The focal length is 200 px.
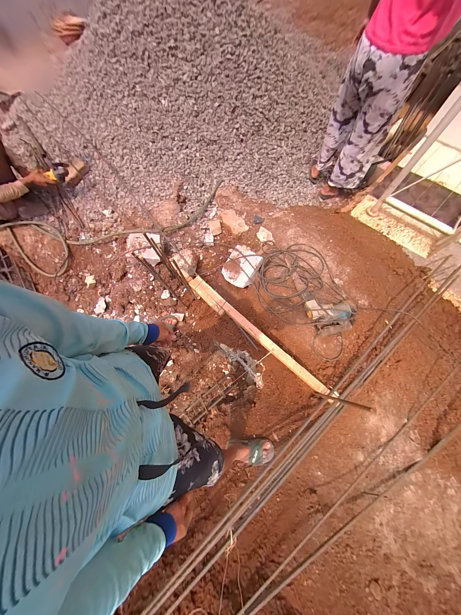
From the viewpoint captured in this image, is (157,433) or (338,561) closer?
(157,433)

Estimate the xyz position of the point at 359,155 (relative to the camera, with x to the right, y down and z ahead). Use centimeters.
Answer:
(82.6, -97.2, 127.1)

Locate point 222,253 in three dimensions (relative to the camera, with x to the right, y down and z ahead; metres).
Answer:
(-0.051, -0.354, 1.303)

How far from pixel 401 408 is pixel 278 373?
563 mm

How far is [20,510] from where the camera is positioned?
0.154m

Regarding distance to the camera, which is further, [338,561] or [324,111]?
[324,111]

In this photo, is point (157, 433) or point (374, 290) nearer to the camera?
point (157, 433)

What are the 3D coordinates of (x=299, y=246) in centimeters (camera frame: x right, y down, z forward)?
(43.6, -38.2, 124.6)

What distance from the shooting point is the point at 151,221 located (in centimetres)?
126.5

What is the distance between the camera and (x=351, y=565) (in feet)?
2.500

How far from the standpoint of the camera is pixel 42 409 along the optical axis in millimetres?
181

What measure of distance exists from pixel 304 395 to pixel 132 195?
1.562 metres

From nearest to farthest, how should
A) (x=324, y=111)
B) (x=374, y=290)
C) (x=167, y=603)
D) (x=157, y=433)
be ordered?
(x=157, y=433)
(x=167, y=603)
(x=374, y=290)
(x=324, y=111)

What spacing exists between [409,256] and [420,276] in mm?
148

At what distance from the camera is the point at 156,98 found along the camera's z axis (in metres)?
1.237

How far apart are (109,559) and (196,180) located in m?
1.649

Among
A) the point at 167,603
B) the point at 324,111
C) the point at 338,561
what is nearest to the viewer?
the point at 167,603

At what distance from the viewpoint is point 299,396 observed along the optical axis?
0.976 metres

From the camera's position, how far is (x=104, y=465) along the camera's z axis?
0.788 ft

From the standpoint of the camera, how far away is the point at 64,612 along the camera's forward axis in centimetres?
25.0

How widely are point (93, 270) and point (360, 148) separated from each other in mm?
1857

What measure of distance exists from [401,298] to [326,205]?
903 millimetres

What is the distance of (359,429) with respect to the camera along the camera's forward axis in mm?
874
